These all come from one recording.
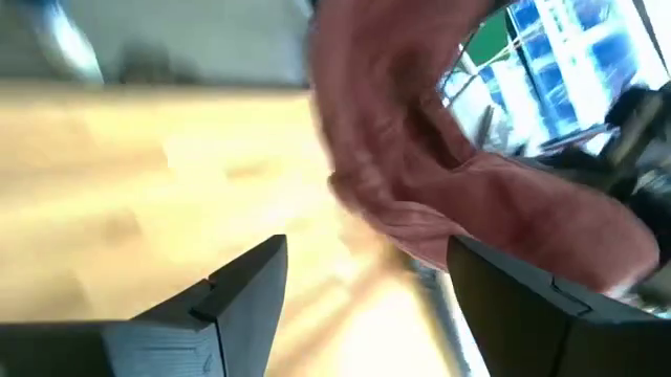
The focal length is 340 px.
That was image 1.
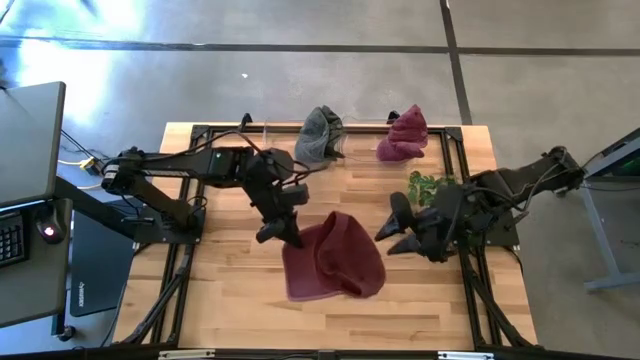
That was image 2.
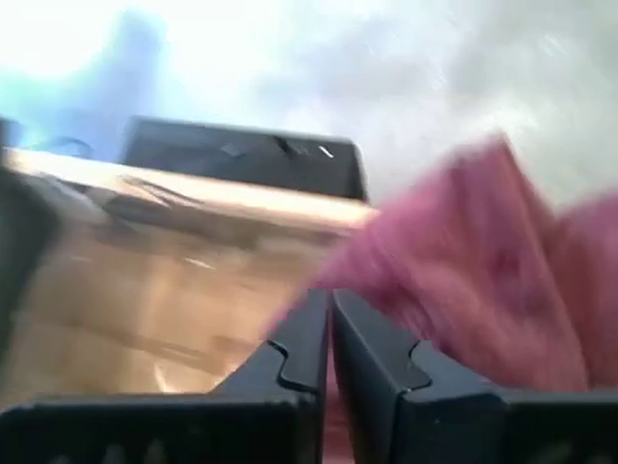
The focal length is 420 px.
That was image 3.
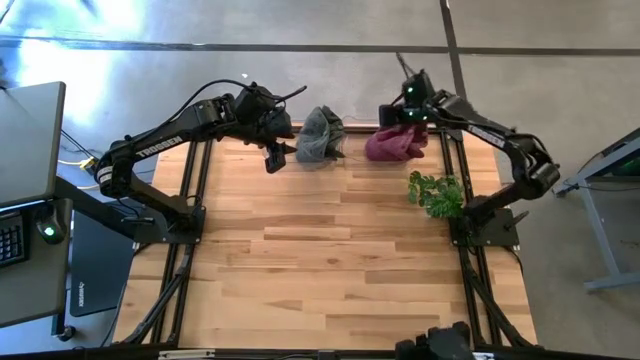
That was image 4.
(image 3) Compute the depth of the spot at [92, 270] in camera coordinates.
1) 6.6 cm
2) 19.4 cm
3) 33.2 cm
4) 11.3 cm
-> 3) 33.2 cm
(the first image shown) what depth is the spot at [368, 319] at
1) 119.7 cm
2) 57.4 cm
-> 2) 57.4 cm
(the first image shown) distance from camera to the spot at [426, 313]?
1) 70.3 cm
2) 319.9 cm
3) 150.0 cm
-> 1) 70.3 cm
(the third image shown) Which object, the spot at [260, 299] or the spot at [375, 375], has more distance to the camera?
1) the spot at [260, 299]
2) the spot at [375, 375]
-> 1) the spot at [260, 299]
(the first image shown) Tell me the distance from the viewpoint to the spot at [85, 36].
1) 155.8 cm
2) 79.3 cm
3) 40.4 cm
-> 3) 40.4 cm
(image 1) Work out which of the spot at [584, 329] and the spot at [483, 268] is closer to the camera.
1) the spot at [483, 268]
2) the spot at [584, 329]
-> 2) the spot at [584, 329]
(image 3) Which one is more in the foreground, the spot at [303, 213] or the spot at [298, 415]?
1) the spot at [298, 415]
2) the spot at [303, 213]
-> 1) the spot at [298, 415]
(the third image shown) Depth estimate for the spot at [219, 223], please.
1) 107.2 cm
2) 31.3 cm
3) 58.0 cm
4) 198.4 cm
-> 2) 31.3 cm
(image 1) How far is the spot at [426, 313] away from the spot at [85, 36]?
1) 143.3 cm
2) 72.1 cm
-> 2) 72.1 cm
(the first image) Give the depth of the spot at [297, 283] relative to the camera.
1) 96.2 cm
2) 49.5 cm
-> 2) 49.5 cm
